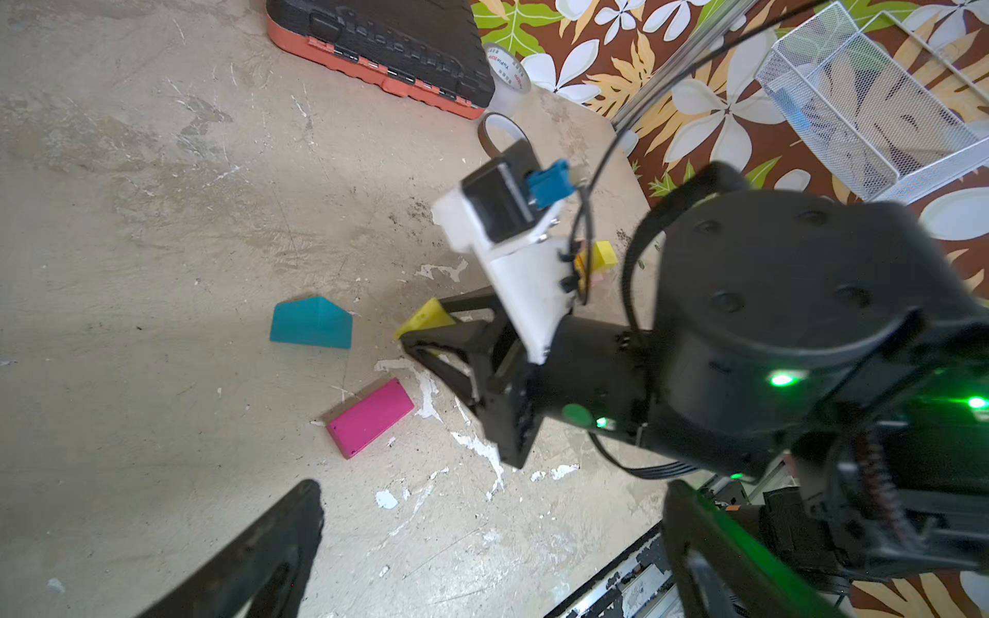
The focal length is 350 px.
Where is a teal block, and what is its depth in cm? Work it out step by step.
Pixel: (307, 323)
Endpoints: (310, 344), (315, 297)
Size in pixels = sqrt((315 - 310)^2 + (344 - 297)^2) = 47 px
Real size ≈ 3.5 cm
Distance = focal length * real size / size in pixels = 350 * 3.5 / 47 = 26.1 cm
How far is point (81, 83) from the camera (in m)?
0.259
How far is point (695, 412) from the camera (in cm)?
11.5
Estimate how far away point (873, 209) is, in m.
0.100
